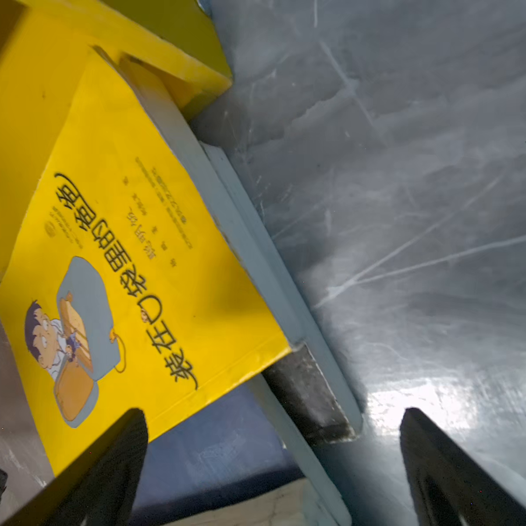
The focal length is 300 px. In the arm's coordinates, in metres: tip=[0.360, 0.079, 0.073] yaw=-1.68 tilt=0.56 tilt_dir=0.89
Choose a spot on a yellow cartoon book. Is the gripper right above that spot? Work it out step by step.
Yellow cartoon book: at (140, 322)
Going straight down, the gripper lands at: (313, 360)
Offset right in the image ≈ -0.080 m
Offset up in the image ≈ 0.011 m
Image right, in the arm's axes = (cos(yaw), sin(yaw)) = (cos(-1.68), sin(-1.68)) = (-0.109, -0.994)
Image up, in the arm's axes = (-sin(yaw), cos(yaw)) = (0.994, -0.109)
Move = offset right · image right + offset up · image up = -0.080 · (-0.109, -0.994) + 0.011 · (0.994, -0.109) = (0.020, 0.078) m
Target = tip + move = (0.360, 0.079) + (0.020, 0.078) = (0.380, 0.157) m
Distance to move = √(0.020² + 0.078²) = 0.081 m
Lined up (within 0.02 m)? 0.081 ≥ 0.02, so no
